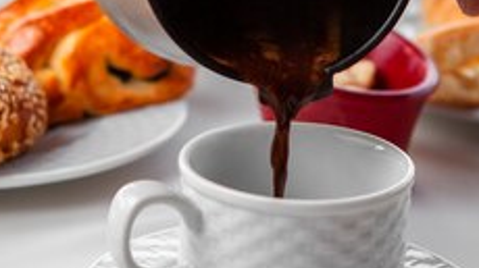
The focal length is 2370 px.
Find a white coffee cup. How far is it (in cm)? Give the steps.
Position in the image: (280, 239)
Edge pixels: (109, 237), (402, 233)
Size in the image = √((402 − 109)² + (237 − 233)²) = 293 px
Actual size ≈ 8.5 cm
Depth = focal length × actual size / size in the image = 2370 × 8.5 / 293 = 68.8 cm
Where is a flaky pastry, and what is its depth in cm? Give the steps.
Position in the image: (82, 52)
Edge pixels: (3, 7), (169, 100)
Size in the image = √((169 − 3)² + (100 − 7)²) = 190 px
Actual size ≈ 7.1 cm
Depth = focal length × actual size / size in the image = 2370 × 7.1 / 190 = 88.6 cm
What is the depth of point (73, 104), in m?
0.869
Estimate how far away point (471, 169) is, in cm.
86.2
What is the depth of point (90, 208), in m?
0.811
